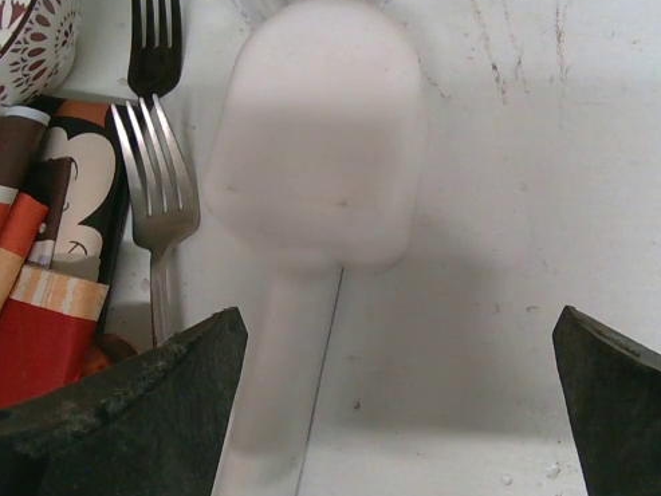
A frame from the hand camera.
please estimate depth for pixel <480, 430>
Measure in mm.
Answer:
The distance between the lens and pixel <480, 430> is 167mm.
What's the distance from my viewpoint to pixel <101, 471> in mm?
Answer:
Pixel <101, 471> lies at roughly 76mm from the camera.
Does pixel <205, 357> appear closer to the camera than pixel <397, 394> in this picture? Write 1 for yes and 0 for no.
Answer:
1
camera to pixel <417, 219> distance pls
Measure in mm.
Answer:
In camera coordinates, pixel <417, 219> has a depth of 190mm.
